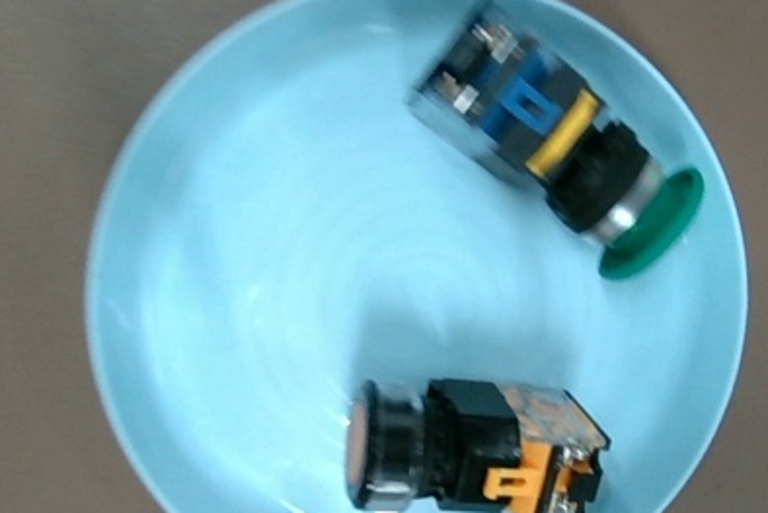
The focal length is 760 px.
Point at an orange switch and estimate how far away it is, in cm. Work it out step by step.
Pixel: (462, 445)
Opposite edges: (346, 435), (601, 466)
Size in pixels = sqrt((601 - 346)^2 + (466 - 435)^2) = 257 px
Actual size ≈ 7.1 cm
Distance = focal length * actual size / size in pixels = 760 * 7.1 / 257 = 21.0 cm
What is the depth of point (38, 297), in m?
0.22
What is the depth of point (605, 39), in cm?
20.2
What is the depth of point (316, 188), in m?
0.22
